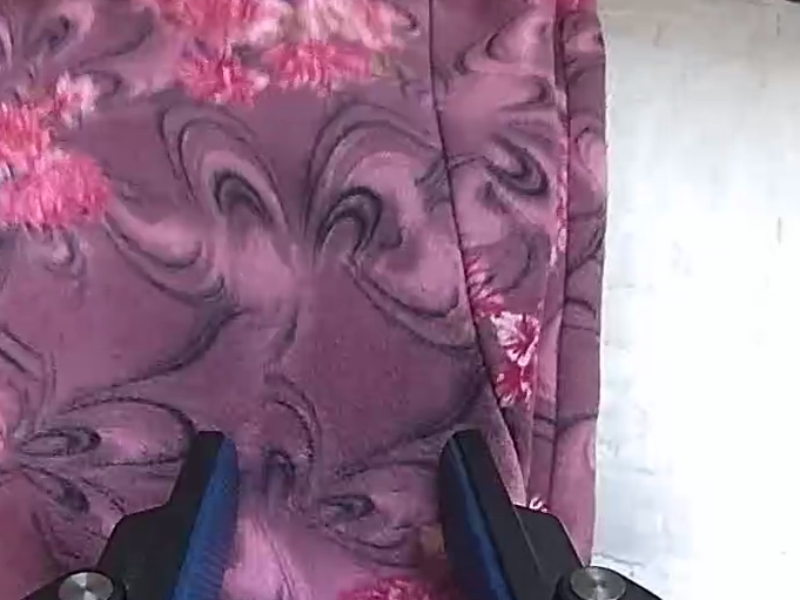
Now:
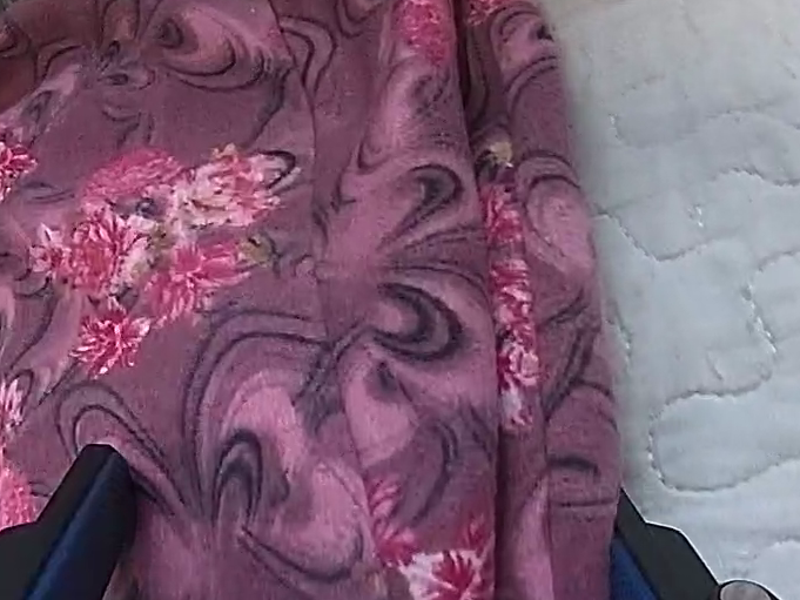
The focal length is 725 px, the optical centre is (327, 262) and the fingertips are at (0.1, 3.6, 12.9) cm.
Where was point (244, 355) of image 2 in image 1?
[375, 136]
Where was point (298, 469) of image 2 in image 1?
[413, 230]
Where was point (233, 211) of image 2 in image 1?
[364, 34]
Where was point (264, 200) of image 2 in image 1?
[392, 39]
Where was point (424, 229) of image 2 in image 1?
[533, 114]
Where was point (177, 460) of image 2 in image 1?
[293, 192]
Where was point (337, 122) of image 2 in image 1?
[449, 15]
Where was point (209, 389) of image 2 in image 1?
[339, 147]
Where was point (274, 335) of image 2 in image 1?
[401, 132]
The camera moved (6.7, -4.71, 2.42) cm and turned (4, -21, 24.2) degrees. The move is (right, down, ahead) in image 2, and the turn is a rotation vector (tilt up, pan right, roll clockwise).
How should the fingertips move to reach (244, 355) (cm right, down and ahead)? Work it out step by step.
Same point in image 1: (375, 136)
Lens distortion: small
Corrected for the turn = (375, 136) rotated by (-4, 21, -24.2) degrees = (599, 111)
Shift in x = 599 - 244 = 355 px
Pixels from centre = 599 - 327 = 272 px
Depth = (focal length × move right - pixels from centre × move ahead) / shift = (725 × 6.7 - 272 × 2.42) / 355 = (4857.5 - 658.24) / 355 = 4199.26 / 355 = 11.8 cm
Right of the camera = (x - centre x) × depth / focal length = (244 - 327) × 11.8 / 725 = -1.4 cm
Down from the camera = (y - centre y) × depth / focal length = (355 - 262) × 11.8 / 725 = 1.5 cm
Offset = (right, down, depth) - fingertips = (-1.4, 1.5, 11.8) - (0.1, 3.6, 12.9) = (-1.5, -2.1, -1.1) cm
Between the fingers? no
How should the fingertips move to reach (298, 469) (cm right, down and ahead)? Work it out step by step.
Same point in image 1: (413, 230)
Lens distortion: small
Corrected for the turn = (413, 230) rotated by (-4, 21, -24.2) degrees = (686, 183)
Shift in x = 686 - 298 = 388 px
Pixels from centre = 686 - 327 = 359 px
Depth = (focal length × move right - pixels from centre × move ahead) / shift = (725 × 6.7 - 359 × 2.42) / 388 = (4857.5 - 868.78) / 388 = 3988.72 / 388 = 10.3 cm
Right of the camera = (x - centre x) × depth / focal length = (298 - 327) × 10.3 / 725 = -0.4 cm
Down from the camera = (y - centre y) × depth / focal length = (469 - 262) × 10.3 / 725 = 2.9 cm
Offset = (right, down, depth) - fingertips = (-0.4, 2.9, 10.3) - (0.1, 3.6, 12.9) = (-0.5, -0.7, -2.6) cm
Between the fingers? maybe
